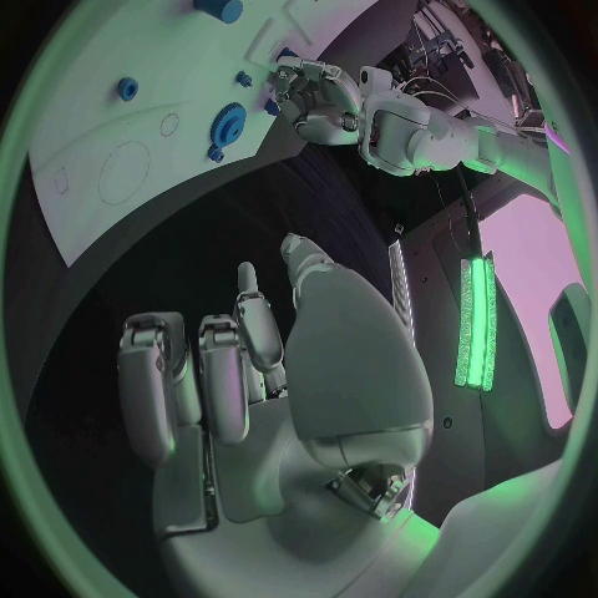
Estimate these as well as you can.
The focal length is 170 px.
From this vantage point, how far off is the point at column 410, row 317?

Estimated at 63.5in.

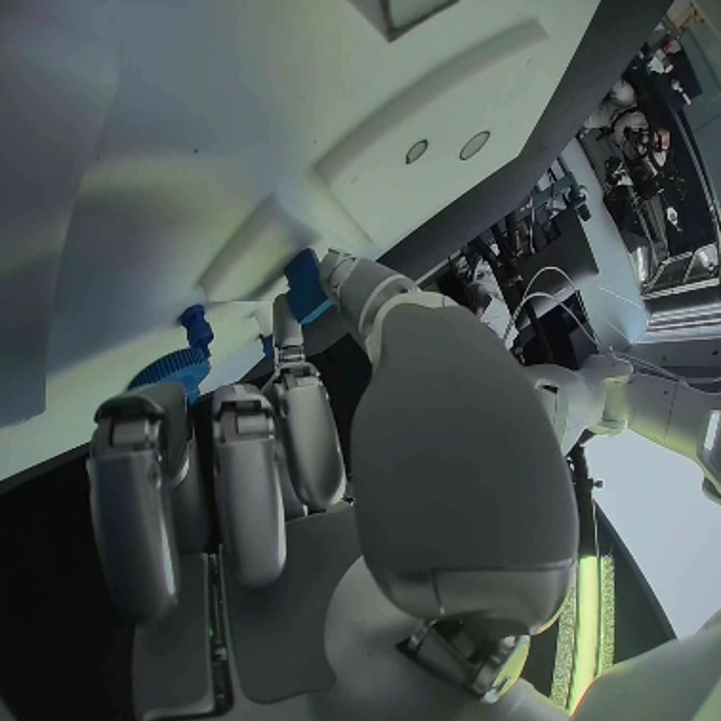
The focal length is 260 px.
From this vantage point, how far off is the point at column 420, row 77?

Estimated at 2.8in.

